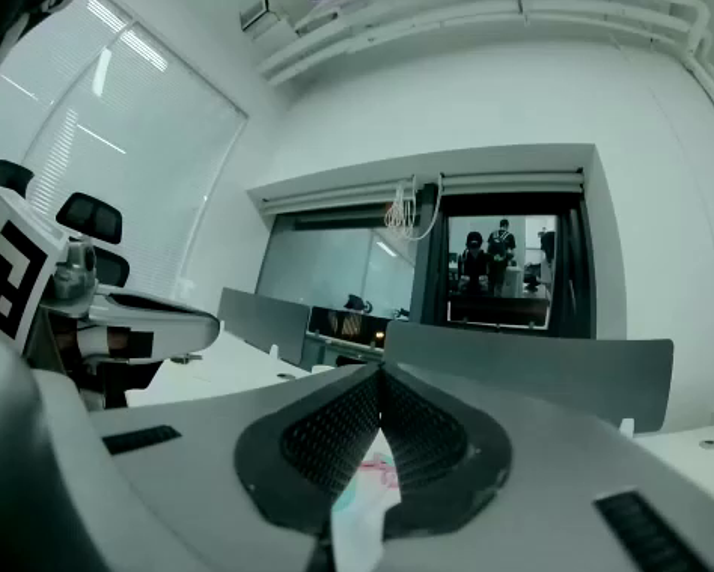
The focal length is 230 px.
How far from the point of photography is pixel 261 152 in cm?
163.8

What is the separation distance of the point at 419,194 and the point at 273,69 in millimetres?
1727

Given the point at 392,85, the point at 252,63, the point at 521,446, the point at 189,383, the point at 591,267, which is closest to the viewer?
the point at 521,446

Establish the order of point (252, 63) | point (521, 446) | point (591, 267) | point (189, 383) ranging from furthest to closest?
point (252, 63) → point (591, 267) → point (189, 383) → point (521, 446)

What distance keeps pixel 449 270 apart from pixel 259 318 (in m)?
1.06

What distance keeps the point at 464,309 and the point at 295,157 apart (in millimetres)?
1480

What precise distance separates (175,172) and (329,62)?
1626mm

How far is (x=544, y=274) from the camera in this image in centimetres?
103.9

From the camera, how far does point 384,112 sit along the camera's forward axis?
109.8cm

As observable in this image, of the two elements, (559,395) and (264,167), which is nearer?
(559,395)

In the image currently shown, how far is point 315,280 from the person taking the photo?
1.95m

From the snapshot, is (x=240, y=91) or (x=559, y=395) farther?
(x=240, y=91)

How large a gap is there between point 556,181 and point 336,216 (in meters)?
1.48

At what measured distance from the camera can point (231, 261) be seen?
5.340 ft

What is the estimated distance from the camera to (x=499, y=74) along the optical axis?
0.77 metres

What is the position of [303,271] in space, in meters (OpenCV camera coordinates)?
(-0.471, -0.120, 2.001)

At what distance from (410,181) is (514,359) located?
959mm

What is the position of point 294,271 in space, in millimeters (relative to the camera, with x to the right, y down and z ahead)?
(-550, -119, 1993)

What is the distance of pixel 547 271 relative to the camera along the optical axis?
40.54 inches

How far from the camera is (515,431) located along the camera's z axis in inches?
17.71

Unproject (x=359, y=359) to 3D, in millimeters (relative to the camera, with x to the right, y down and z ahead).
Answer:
(13, 567, 1763)

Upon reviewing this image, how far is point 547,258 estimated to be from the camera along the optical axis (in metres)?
1.03

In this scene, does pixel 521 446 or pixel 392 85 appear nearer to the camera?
pixel 521 446
